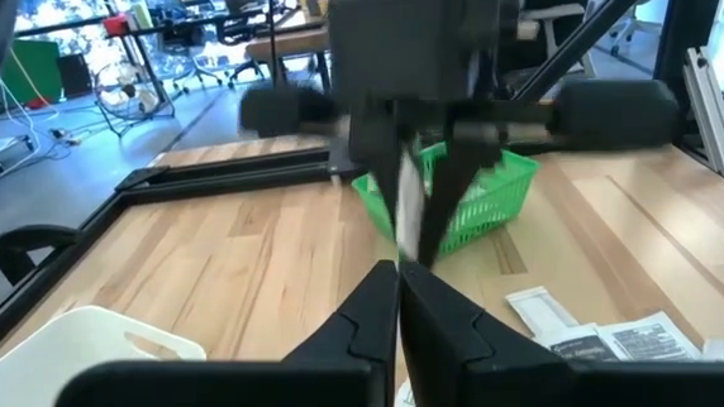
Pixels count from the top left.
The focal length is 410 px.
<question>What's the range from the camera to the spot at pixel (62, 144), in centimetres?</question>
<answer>374.8 cm</answer>
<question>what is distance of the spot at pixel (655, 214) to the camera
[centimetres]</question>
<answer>39.4 cm</answer>
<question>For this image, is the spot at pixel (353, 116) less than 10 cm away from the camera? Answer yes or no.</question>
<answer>no</answer>
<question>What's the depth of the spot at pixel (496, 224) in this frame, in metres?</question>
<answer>0.411 m</answer>
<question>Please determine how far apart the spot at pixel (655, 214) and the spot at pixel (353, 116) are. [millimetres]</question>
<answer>347 mm</answer>
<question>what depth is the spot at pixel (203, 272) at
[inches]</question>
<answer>17.0 in</answer>
